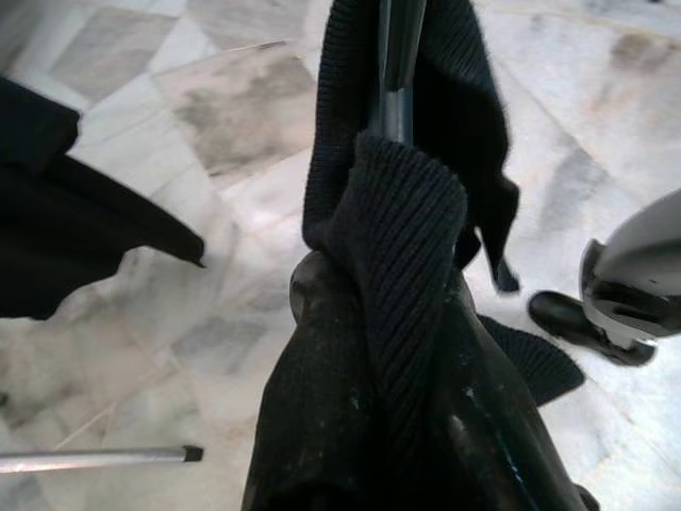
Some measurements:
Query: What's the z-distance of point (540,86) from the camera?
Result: Its depth is about 85.0 cm.
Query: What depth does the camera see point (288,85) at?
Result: Roughly 95.8 cm.
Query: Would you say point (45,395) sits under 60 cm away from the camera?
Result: nope
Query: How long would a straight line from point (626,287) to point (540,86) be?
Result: They're about 64.3 cm apart.
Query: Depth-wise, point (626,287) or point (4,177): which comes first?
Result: Point (626,287), it seems.
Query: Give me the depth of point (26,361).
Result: Looks like 89.6 cm.
